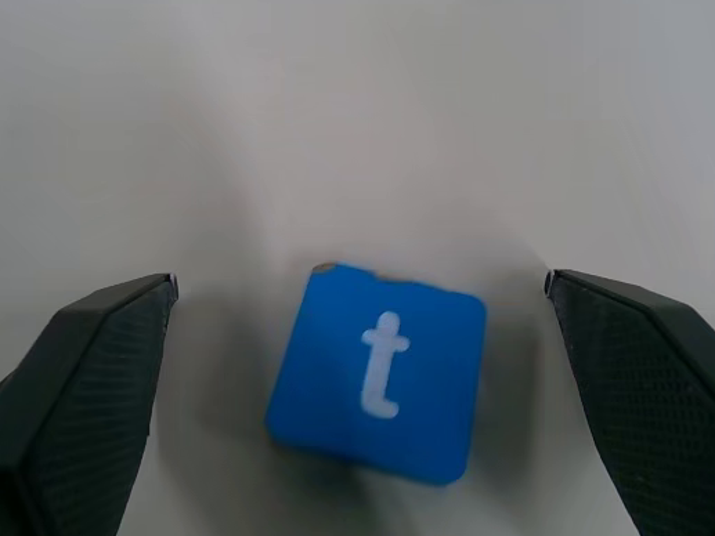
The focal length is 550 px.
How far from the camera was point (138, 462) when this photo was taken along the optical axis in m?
0.083

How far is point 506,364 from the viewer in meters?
0.109

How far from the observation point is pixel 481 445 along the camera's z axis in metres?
0.103

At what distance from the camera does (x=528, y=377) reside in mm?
107

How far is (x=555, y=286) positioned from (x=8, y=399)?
0.084 metres

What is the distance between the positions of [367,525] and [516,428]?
1.28 inches

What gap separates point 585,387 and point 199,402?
2.66 inches

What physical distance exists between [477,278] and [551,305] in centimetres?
1.5

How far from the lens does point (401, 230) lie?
0.116m

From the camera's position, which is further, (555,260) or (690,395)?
(555,260)

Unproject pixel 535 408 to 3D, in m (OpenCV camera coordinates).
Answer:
(0.034, 0.026, 0.105)

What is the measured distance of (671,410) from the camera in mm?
68

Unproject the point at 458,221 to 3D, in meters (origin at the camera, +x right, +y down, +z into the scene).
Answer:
(0.021, -0.010, 0.117)

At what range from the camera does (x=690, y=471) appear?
6.6 cm

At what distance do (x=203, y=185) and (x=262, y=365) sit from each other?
4.2cm

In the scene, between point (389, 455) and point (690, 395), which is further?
point (389, 455)

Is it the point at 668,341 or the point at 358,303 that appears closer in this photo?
the point at 668,341

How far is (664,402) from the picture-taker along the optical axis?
0.070m

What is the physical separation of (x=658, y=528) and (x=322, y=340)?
0.181 feet

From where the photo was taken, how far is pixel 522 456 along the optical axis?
0.102m

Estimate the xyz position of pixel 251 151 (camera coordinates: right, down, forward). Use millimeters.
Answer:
(-24, -26, 121)
